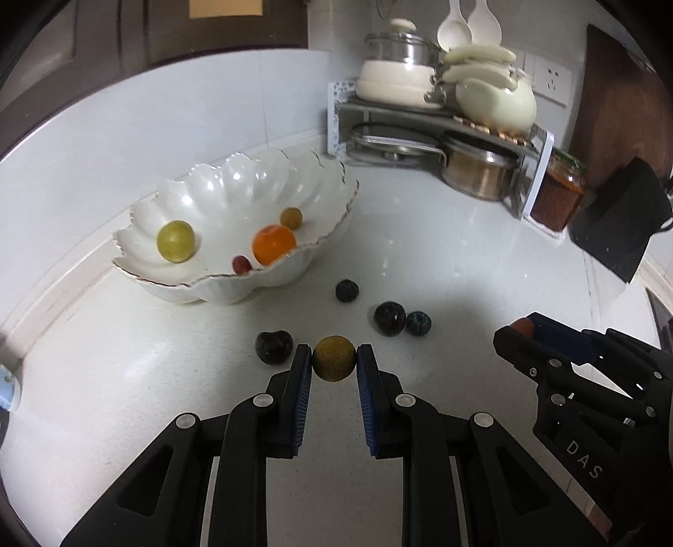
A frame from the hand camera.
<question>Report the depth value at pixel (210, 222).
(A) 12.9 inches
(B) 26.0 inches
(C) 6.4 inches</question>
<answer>(A)</answer>
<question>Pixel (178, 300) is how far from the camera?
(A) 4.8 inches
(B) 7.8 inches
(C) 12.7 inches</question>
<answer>(B)</answer>
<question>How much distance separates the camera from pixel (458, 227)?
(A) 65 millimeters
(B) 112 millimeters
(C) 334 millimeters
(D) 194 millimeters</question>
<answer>(C)</answer>
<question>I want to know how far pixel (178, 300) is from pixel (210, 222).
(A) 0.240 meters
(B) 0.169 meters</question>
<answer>(B)</answer>
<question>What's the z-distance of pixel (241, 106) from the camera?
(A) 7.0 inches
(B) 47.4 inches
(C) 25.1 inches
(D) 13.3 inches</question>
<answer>(D)</answer>
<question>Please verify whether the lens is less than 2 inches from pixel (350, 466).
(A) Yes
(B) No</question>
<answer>(B)</answer>
